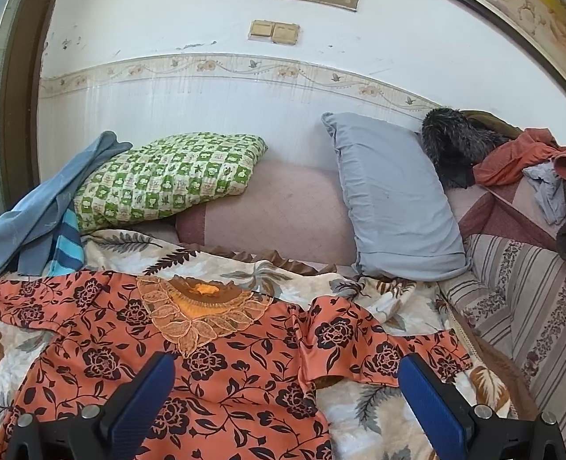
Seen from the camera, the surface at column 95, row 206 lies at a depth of 59 cm.
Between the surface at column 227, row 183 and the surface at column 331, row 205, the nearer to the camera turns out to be the surface at column 227, row 183.
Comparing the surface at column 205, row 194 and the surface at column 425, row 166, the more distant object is the surface at column 425, row 166.
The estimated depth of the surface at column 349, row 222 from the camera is 77 cm.
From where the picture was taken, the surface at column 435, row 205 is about 75 cm away.
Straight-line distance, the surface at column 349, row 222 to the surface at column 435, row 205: 29 cm.
